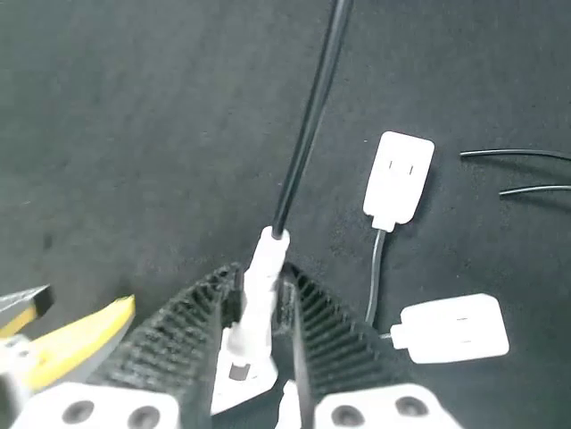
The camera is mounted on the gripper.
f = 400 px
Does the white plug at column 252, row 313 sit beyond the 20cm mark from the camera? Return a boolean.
False
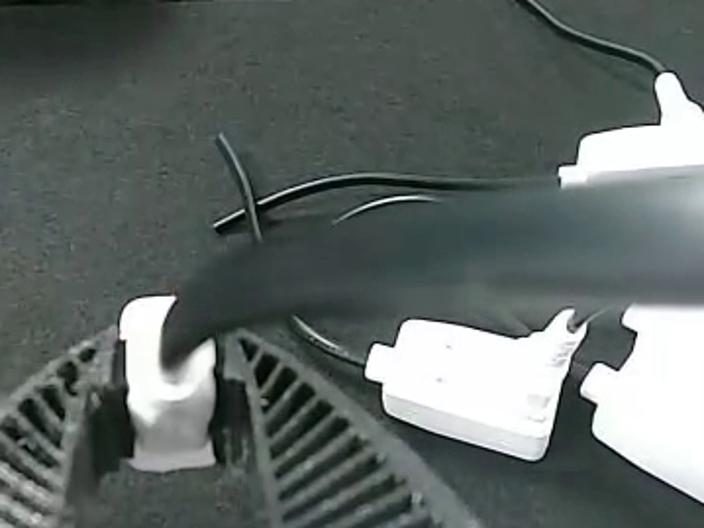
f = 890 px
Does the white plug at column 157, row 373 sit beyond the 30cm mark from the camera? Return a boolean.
False
